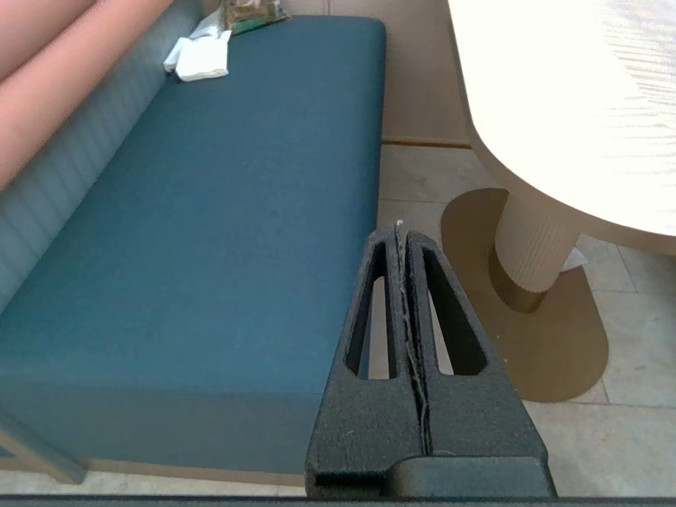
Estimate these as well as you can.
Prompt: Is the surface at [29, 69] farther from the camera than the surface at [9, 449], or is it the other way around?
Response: the surface at [9, 449]

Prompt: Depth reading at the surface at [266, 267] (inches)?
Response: I'd say 26.5 inches.

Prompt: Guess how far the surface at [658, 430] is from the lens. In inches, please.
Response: 39.1 inches, roughly.

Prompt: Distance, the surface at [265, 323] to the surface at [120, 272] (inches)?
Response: I get 9.4 inches.

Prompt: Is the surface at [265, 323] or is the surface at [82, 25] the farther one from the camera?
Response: I'd go with the surface at [82, 25].

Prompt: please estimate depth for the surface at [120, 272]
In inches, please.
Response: The camera is 26.5 inches from the surface at [120, 272].

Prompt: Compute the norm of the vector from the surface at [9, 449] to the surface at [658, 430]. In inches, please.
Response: ~50.0 inches

